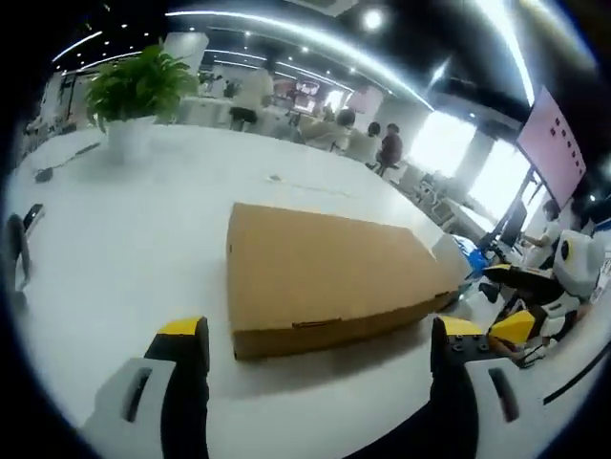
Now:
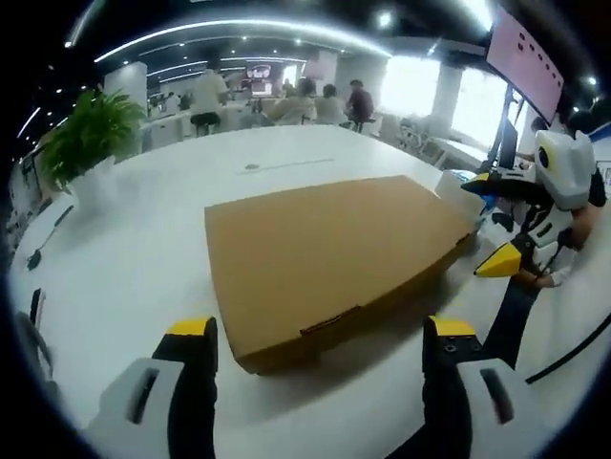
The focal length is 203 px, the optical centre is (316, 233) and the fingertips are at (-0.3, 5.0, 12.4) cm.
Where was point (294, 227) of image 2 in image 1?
[306, 244]
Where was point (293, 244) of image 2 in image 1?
[302, 257]
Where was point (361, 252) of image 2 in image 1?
[354, 281]
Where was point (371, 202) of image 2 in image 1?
[373, 244]
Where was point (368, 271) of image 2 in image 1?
[356, 296]
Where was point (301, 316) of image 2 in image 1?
[296, 312]
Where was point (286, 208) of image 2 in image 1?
[302, 228]
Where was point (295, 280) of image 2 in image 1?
[297, 285]
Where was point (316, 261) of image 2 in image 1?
[317, 276]
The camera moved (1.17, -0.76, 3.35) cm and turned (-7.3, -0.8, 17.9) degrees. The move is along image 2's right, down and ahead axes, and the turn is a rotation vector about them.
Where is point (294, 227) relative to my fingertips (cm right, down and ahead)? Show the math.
In image 1: (306, 244)
Lens distortion: too large to triangulate
Depth ≈ 17.4 cm
Right of the camera = (x - centre x) · depth / focal length = (294 - 316) · 17.4 / 203 = -1.9 cm
Down from the camera = (y - centre y) · depth / focal length = (227 - 233) · 17.4 / 203 = -0.5 cm
From the fingertips = (right, down, depth) - fingertips = (-1.9, -0.5, 17.4) - (-0.3, 5.0, 12.4) = (-1.6, -5.5, 5.0) cm
Between the fingers? no
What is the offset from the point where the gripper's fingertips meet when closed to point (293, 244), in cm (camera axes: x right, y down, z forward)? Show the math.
In image 1: (302, 257)
Lens distortion: small
With the camera's turn undone = (302, 257) rotated by (7.3, 0.8, -17.9) degrees = (309, 234)
Parallax in x = 309 - 293 = 16 px
Pixels from centre = 309 - 316 = -7 px
Depth = (focal length · move right - pixels from centre · move ahead) / parallax = (203 · 1.17 - (-7) · 3.35) / 16 = (237.51 - (-23.45)) / 16 = 260.96 / 16 = 16.3 cm
Right of the camera = (x - centre x) · depth / focal length = (293 - 316) · 16.3 / 203 = -1.8 cm
Down from the camera = (y - centre y) · depth / focal length = (244 - 233) · 16.3 / 203 = 0.9 cm
From the fingertips = (right, down, depth) - fingertips = (-1.8, 0.9, 16.3) - (-0.3, 5.0, 12.4) = (-1.5, -4.1, 3.9) cm
Between the fingers? no
